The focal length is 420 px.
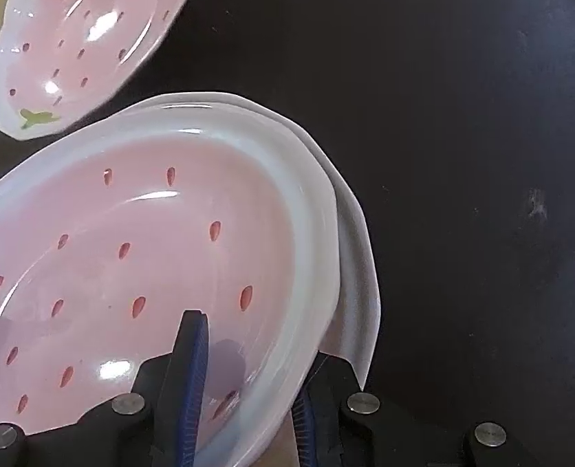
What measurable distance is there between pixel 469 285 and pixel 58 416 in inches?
6.77

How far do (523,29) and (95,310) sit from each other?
23.6 cm

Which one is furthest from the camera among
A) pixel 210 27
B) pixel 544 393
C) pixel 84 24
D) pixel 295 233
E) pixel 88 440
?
pixel 84 24

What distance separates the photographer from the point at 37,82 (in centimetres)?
26.5

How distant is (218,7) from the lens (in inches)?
9.16

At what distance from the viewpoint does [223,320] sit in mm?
127

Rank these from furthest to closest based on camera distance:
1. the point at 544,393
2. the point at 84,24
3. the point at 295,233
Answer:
the point at 84,24
the point at 544,393
the point at 295,233

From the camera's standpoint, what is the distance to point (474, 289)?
165 mm

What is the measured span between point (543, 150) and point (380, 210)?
0.082 m

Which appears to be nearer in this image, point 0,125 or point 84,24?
point 0,125

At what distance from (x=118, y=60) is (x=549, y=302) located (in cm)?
27.6

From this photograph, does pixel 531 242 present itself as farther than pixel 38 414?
Yes

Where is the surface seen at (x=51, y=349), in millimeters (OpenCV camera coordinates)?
(-94, 48, 148)

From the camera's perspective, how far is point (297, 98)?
205 mm

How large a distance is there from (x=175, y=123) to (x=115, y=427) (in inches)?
4.55

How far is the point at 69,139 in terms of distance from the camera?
0.560 feet

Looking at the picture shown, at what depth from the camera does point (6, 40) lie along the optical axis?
264 mm

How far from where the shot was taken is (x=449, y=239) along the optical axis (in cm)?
17.2

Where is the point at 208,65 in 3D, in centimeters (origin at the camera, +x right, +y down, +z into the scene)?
(-4.4, -9.6, 22.7)

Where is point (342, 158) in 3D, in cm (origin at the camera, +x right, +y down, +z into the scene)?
(2.5, -3.4, 19.3)

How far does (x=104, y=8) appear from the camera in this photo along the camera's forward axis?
0.261 m

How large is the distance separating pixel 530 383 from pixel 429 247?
75 mm

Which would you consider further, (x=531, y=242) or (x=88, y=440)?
(x=531, y=242)
